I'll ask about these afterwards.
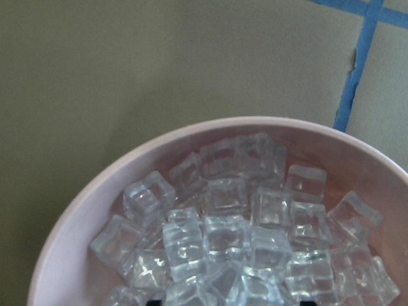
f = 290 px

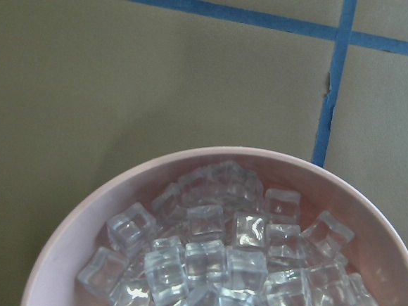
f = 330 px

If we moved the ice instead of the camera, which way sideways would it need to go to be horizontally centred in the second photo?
right
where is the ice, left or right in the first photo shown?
right
